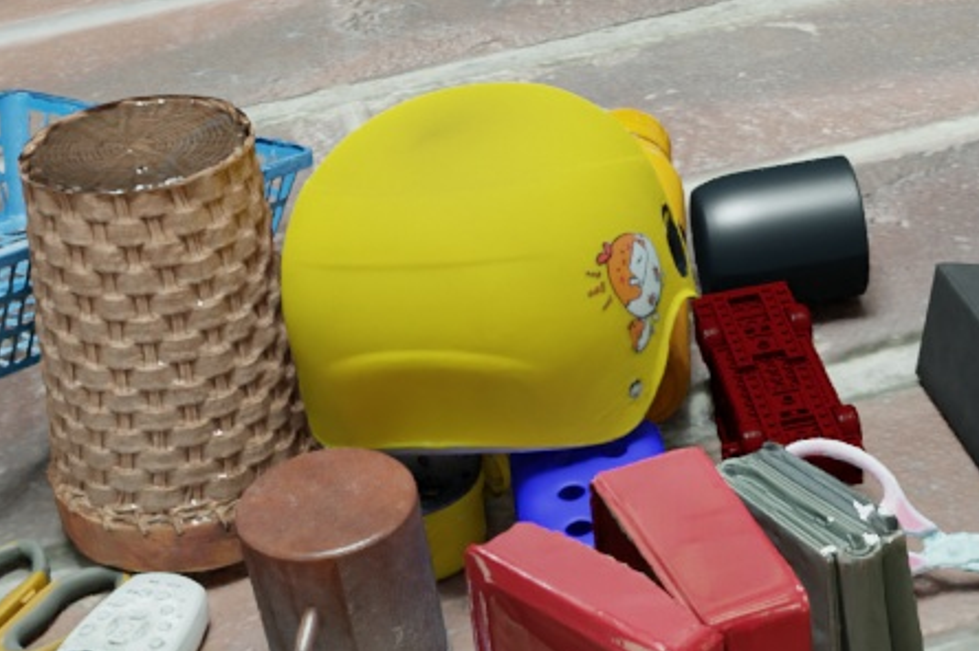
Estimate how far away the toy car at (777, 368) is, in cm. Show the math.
Edge pixels: (757, 285), (792, 443)
Physical span ≈ 8.8 cm
Span in the image = √((792 − 757)² + (443 − 285)²) = 162 px
Focal length ≈ 2020 px
Depth = focal length × physical span ÷ span in the image = 2020 × 8.8 ÷ 162 = 109.7 cm
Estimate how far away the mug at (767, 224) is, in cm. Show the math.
Edge pixels: (688, 228), (867, 228)
Physical span ≈ 10.9 cm
Span in the image = 867 − 688 = 179 px
Depth = focal length × physical span ÷ span in the image = 2020 × 10.9 ÷ 179 = 123.0 cm
